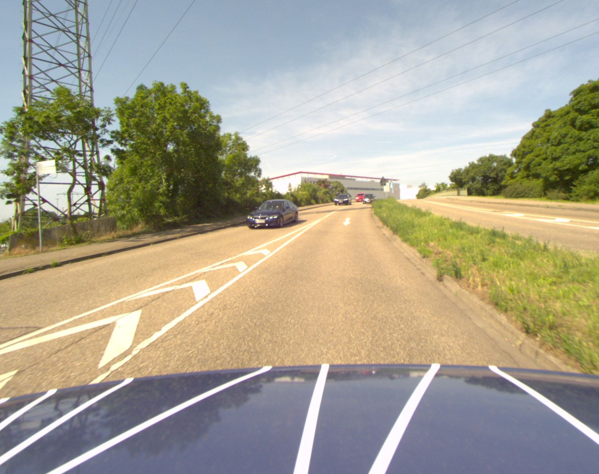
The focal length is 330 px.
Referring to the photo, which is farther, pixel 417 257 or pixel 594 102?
pixel 594 102

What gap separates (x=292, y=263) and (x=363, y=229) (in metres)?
6.88

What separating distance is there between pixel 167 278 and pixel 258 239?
246 inches

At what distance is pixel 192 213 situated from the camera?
21.0 metres

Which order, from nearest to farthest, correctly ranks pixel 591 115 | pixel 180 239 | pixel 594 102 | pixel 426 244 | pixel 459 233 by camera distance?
pixel 426 244, pixel 459 233, pixel 180 239, pixel 591 115, pixel 594 102

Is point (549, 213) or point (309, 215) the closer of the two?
point (549, 213)

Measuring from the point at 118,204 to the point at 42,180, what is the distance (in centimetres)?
1131

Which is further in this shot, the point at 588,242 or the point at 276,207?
the point at 276,207

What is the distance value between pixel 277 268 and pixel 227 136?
26540 mm

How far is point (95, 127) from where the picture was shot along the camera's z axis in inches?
561

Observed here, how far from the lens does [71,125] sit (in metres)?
13.1

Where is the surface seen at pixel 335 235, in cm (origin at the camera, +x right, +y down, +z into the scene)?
(153, -7, 1338)

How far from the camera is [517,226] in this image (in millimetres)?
11279

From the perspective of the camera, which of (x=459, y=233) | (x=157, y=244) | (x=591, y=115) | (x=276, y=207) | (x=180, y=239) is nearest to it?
(x=459, y=233)

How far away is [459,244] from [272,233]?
975cm

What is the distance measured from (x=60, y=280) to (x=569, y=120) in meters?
34.5

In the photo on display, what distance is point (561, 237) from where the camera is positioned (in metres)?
8.72

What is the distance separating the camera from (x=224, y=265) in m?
8.92

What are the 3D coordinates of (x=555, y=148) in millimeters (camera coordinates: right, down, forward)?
(21013, -7223, 24571)

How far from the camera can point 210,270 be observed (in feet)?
27.8

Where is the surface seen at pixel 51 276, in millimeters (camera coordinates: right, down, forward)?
(-6323, 964, 9128)

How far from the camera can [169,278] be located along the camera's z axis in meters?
7.92

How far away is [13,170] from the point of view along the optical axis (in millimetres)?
12356
